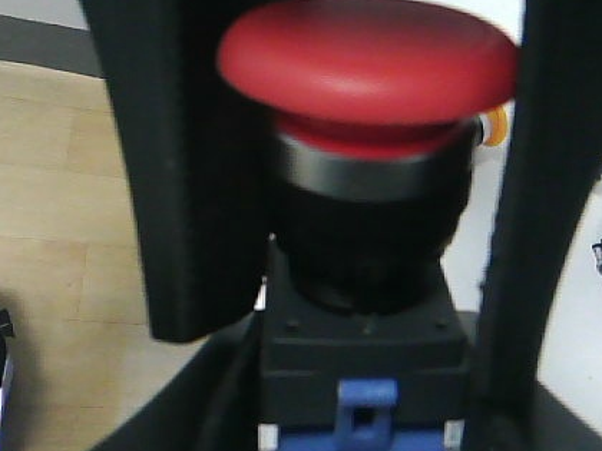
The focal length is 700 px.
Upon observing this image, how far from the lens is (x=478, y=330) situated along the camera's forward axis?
0.08 metres

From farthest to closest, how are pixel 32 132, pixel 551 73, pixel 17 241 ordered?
pixel 32 132
pixel 17 241
pixel 551 73

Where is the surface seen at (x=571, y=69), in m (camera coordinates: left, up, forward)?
(-0.024, 0.014, 0.061)

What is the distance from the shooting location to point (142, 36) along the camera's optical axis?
0.237 feet

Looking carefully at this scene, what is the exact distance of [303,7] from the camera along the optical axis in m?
0.09

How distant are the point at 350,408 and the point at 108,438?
3.5 centimetres

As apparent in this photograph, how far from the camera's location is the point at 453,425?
0.260ft

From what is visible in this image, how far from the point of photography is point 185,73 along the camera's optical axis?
0.08 metres

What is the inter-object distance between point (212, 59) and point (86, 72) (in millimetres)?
1282

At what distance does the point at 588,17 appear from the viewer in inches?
2.30

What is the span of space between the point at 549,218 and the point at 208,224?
0.04 m

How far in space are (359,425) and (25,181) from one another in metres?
1.16

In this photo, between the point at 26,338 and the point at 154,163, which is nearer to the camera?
the point at 154,163

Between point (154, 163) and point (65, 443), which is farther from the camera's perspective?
point (65, 443)

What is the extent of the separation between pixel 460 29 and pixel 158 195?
0.139 ft

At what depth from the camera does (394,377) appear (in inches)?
3.90

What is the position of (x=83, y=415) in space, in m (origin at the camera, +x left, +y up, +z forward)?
(0.304, -0.268, 1.042)

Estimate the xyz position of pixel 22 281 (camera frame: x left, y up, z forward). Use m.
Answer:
(0.415, -0.082, 1.101)

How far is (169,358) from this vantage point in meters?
1.10

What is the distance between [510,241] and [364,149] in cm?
2.2

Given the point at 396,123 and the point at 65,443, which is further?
the point at 65,443

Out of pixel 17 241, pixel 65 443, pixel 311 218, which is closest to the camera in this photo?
pixel 311 218

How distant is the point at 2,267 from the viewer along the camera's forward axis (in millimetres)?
1102
